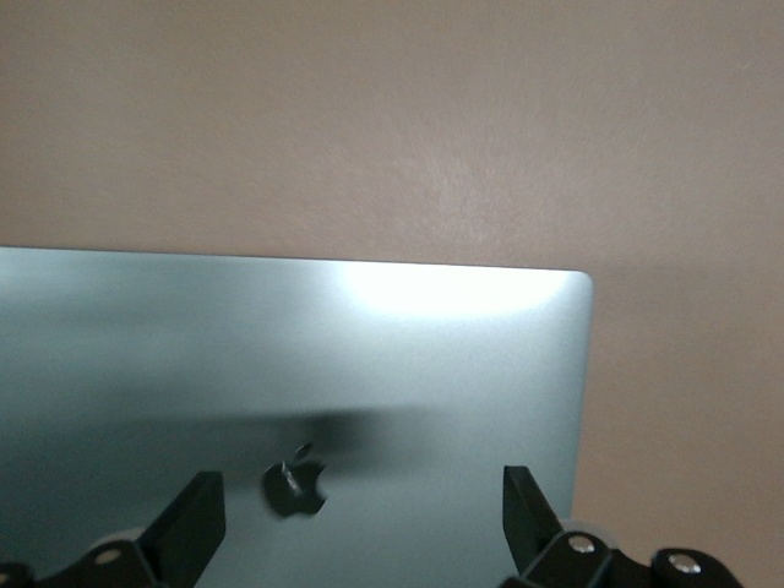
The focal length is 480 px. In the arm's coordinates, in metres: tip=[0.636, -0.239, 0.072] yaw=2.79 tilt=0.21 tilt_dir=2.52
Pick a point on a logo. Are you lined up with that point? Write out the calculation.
Logo: at (292, 490)
Spot straight below the gripper: (345, 405)
Gap right in the image ≈ -0.028 m
Gap up in the image ≈ -0.041 m
Image right, in the arm's axes = (cos(yaw), sin(yaw)) = (cos(2.79), sin(2.79)) = (-0.939, 0.344)
Image up, in the arm's axes = (-sin(yaw), cos(yaw)) = (-0.344, -0.939)
Move = gap right · image right + gap up · image up = -0.028 · (-0.939, 0.344) + (-0.041) · (-0.344, -0.939) = (0.040, 0.029) m
Target = tip + move = (0.636, -0.239) + (0.040, 0.029) = (0.676, -0.210) m
Distance to move = √(0.040² + 0.029²) = 0.049 m
Lined up (within 0.02 m)? 0.049 ≥ 0.02, so no
